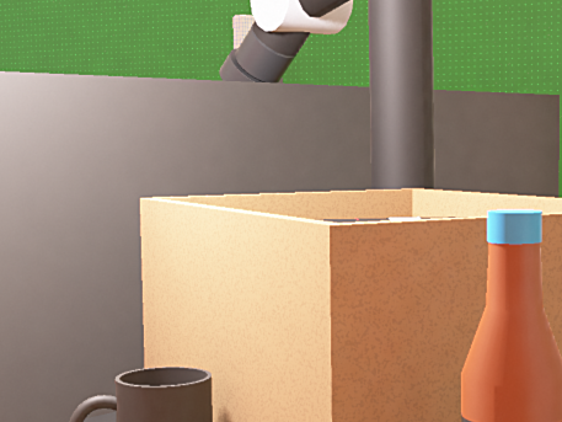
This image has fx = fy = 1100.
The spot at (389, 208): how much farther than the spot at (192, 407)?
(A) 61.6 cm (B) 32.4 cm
(B)

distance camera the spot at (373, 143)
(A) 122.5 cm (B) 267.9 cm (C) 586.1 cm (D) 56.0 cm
(A)

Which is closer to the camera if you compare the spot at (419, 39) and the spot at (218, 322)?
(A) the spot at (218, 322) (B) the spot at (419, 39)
(A)

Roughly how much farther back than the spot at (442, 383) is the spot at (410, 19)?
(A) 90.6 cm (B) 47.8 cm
(B)

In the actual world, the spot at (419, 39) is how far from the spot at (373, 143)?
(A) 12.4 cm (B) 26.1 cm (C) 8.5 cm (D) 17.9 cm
(A)

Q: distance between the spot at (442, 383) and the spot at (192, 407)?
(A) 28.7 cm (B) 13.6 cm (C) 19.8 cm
(C)

